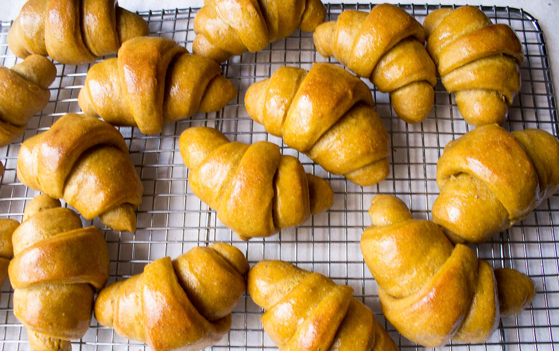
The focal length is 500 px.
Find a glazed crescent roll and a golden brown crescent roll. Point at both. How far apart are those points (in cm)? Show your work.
Glazed crescent roll: at (154, 85), depth ~ 32.8 cm
Golden brown crescent roll: at (436, 279), depth ~ 29.4 cm
Gap in the image plane ~ 21.3 cm
Depth gap = 32.8 - 29.4 = 3.4 cm
Distance = sqrt(gap in the image plane**2 + depth gap**2) = sqrt(21.3**2 + 3.4**2) = 21.6 cm
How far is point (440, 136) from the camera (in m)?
0.365
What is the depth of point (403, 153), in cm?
36.0
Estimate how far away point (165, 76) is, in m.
0.343
